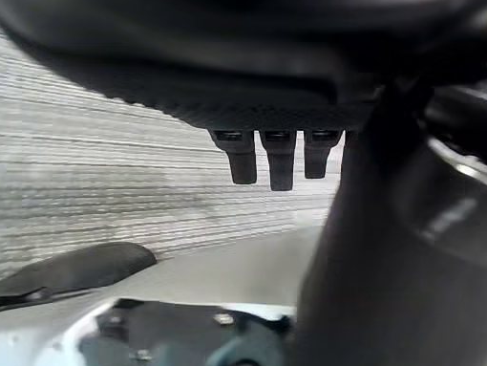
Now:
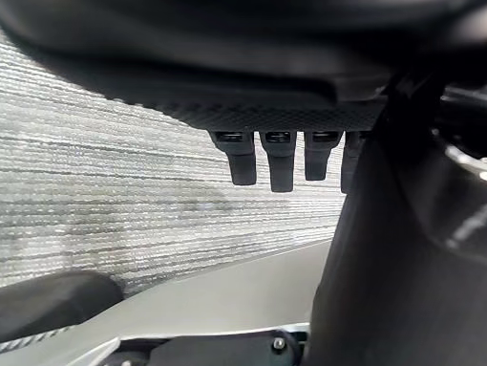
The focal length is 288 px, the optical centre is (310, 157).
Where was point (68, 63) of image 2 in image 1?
on the gripper
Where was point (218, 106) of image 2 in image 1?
on the gripper
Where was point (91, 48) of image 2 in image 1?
on the gripper
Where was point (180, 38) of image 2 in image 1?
on the gripper
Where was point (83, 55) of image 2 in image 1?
on the gripper
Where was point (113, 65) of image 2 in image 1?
on the gripper
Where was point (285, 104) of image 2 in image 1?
on the gripper
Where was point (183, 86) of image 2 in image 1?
on the gripper
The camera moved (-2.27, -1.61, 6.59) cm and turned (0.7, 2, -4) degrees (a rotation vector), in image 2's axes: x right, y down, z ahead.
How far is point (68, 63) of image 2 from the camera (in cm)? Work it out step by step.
Same point in image 1: it moves with the camera, so can't triangulate
Estimated depth ≈ 5.7 cm
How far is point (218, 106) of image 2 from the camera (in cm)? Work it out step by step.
Same point in image 1: it moves with the camera, so can't triangulate
Estimated depth ≈ 7.3 cm
